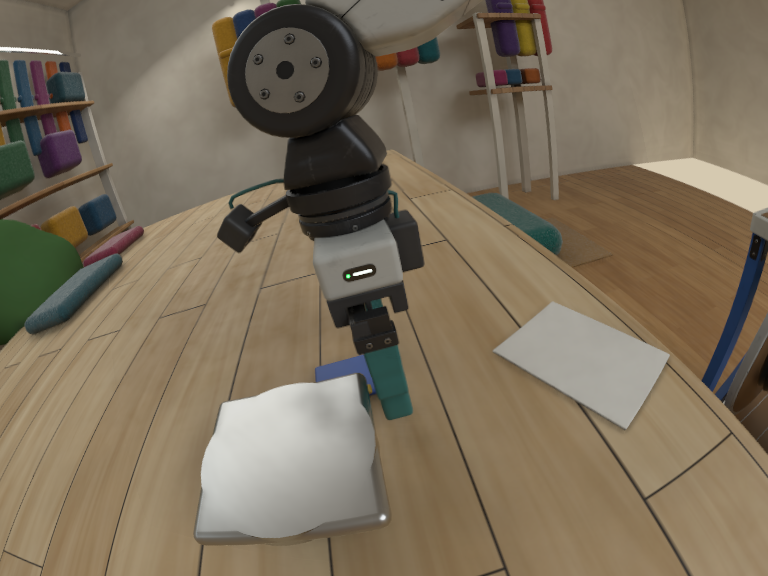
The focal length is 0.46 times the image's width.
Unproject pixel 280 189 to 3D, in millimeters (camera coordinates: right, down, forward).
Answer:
(-382, -363, 1218)

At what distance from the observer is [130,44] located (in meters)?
2.028

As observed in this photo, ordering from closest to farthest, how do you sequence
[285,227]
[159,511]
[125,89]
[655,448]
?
[655,448]
[159,511]
[285,227]
[125,89]

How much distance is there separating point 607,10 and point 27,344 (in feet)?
16.505

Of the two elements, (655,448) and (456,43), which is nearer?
(655,448)

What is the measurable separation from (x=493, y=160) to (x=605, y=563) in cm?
347.0

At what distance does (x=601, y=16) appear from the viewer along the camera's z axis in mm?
2458

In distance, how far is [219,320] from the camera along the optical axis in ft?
1.516

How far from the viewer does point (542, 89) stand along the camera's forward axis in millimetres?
2218

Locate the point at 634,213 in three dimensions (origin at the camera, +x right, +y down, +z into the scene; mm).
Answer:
(1977, -588, 2228)

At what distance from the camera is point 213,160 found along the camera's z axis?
9.008 ft

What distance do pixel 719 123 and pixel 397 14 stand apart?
216.35 inches

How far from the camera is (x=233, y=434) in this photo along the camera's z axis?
0.194m

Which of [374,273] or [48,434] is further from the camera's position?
[48,434]

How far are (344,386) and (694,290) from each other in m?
2.016

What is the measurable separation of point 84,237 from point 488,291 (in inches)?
105.86

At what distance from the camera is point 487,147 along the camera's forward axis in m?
3.085

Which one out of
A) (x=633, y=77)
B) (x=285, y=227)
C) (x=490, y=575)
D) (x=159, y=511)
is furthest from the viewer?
(x=633, y=77)

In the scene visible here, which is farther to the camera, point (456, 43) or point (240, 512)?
point (456, 43)

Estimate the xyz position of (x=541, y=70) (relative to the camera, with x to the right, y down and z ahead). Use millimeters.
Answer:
(1238, -1710, 2189)

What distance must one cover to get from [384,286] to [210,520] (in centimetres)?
16.6

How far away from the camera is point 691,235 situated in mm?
1780

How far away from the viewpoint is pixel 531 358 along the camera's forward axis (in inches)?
11.12
